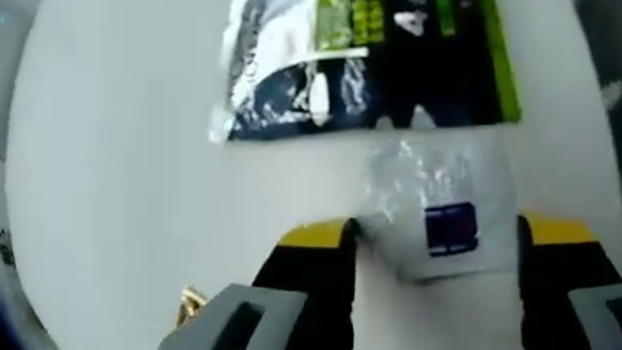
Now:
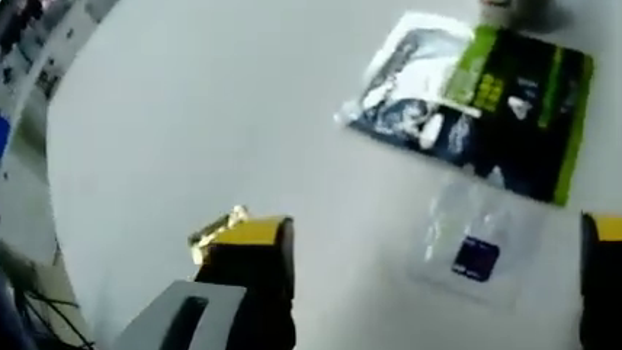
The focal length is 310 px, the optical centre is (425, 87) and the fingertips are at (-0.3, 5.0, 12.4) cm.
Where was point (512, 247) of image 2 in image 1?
[484, 195]
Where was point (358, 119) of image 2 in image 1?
[234, 126]
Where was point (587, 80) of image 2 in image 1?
out of view
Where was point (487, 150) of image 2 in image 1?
[396, 90]
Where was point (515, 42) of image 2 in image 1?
out of view
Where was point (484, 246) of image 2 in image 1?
[452, 209]
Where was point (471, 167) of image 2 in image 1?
[387, 121]
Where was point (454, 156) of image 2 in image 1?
[359, 117]
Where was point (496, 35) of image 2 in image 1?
out of view
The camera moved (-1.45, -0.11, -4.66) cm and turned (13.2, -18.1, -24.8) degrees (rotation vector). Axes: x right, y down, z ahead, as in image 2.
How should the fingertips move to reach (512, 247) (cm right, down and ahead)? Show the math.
In image 1: (484, 195)
Lens distortion: too large to triangulate
Estimated depth ≈ 14.7 cm
Right of the camera ≈ 4.7 cm
Down from the camera ≈ 8.7 cm
Offset = (right, down, depth) − fingertips = (4.7, 8.7, 14.7) − (-0.3, 5.0, 12.4) = (5.0, 3.7, 2.3) cm
If I closed now, would that point be between the fingertips? no
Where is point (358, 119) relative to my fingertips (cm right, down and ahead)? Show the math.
In image 1: (234, 126)
Lens distortion: too large to triangulate
Estimated depth ≈ 20.6 cm
Right of the camera ≈ -4.6 cm
Down from the camera ≈ 2.2 cm
Offset = (right, down, depth) − fingertips = (-4.6, 2.2, 20.6) − (-0.3, 5.0, 12.4) = (-4.3, -2.8, 8.2) cm
If I closed now, would that point be between the fingertips? no
